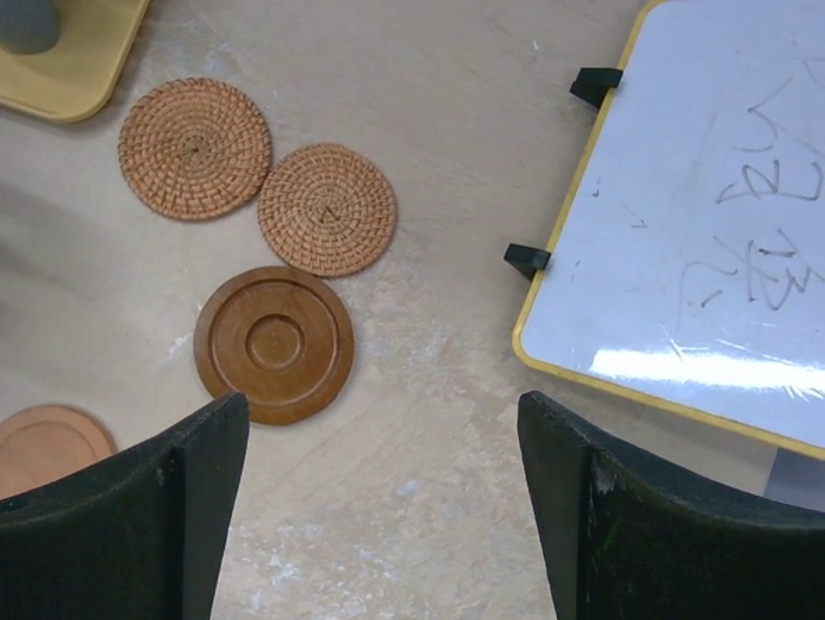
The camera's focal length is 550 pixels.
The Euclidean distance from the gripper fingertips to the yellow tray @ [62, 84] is 39.3 cm.
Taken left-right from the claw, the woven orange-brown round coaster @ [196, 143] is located 13.6 cm to the left.
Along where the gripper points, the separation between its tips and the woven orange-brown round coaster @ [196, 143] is 27.8 cm.
